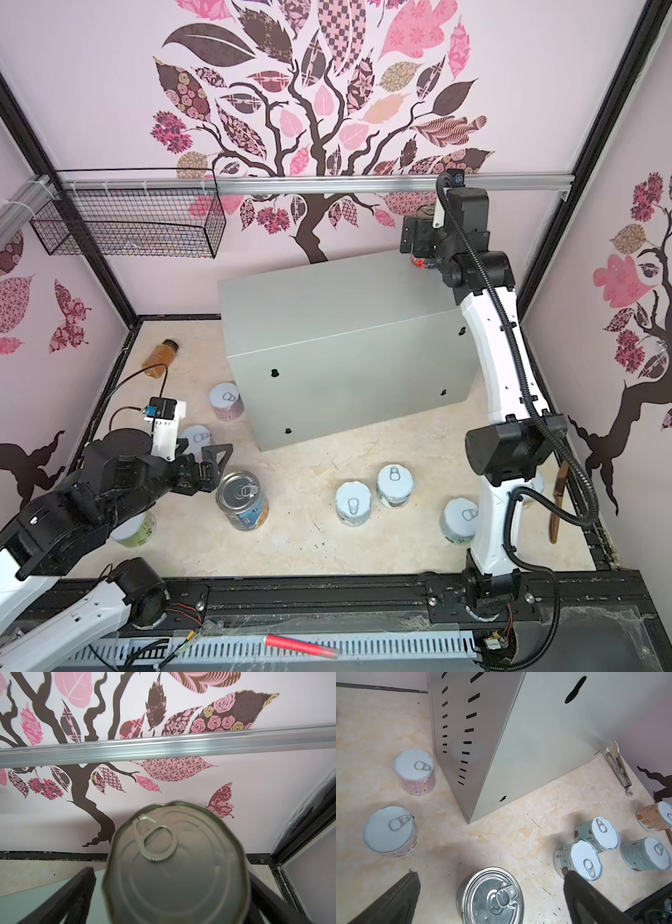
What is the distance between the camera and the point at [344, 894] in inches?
The point at [344, 894] has a depth from the camera of 9.2 inches.
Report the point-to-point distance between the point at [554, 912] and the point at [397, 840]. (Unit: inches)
The distance from the point at [554, 912] to the point at [397, 840] is 13.0 inches.
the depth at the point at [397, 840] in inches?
In this image, the depth of the point at [397, 840] is roughly 9.4 inches.
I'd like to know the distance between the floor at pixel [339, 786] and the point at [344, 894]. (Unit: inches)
A string stretched from the floor at pixel [339, 786] to the point at [344, 894] would measure 7.7 inches.
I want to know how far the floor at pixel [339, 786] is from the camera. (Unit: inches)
The floor at pixel [339, 786] is at a depth of 11.4 inches.
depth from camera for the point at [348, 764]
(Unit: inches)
The distance from the camera to the point at [348, 764] is 12.3 inches.
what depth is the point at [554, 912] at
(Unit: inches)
From the viewpoint of this photo, the point at [554, 912] is 13.2 inches away.
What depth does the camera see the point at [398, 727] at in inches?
The camera is separated from the point at [398, 727] by 15.5 inches.
